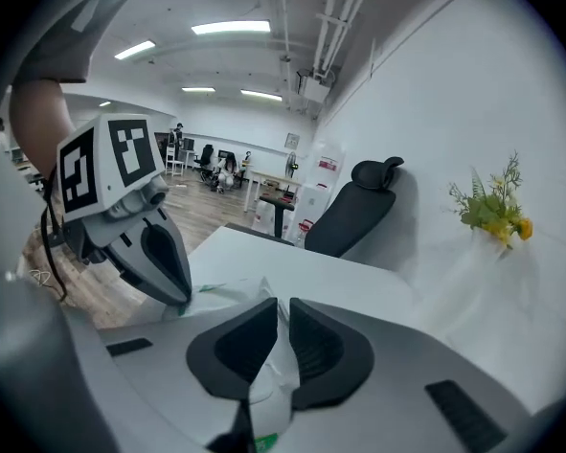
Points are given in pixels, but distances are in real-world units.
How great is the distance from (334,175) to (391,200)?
1066mm

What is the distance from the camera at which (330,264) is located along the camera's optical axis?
1.217 ft

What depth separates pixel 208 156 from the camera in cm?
489.3

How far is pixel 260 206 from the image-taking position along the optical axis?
202.5 cm

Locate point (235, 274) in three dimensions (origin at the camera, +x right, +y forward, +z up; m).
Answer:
(-0.087, 0.250, -0.087)

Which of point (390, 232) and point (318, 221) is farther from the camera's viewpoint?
point (318, 221)

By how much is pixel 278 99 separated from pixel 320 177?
3.93 metres

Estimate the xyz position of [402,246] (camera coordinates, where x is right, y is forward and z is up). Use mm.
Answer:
(441, 441, -72)

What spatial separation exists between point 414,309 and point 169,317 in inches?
19.29

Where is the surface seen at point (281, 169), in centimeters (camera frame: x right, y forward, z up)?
(-7.2, 495.6, 199.6)

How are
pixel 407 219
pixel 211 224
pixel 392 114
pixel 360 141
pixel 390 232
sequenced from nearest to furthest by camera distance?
pixel 407 219
pixel 390 232
pixel 392 114
pixel 360 141
pixel 211 224

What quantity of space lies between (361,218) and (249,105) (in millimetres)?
5741

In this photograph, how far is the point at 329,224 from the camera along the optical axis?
2.547ft

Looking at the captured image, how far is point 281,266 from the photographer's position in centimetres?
31.0

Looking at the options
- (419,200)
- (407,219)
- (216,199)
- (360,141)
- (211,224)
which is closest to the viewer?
(419,200)

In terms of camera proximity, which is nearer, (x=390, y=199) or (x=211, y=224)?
(x=390, y=199)

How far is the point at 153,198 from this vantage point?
4.77 inches

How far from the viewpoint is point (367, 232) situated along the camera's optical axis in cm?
47.0

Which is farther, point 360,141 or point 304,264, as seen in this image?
point 360,141

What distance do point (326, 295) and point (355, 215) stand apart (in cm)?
44.2

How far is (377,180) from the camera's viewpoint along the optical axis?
1.782 feet

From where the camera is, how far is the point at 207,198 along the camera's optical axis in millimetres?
2853

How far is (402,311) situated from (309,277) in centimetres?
24.4
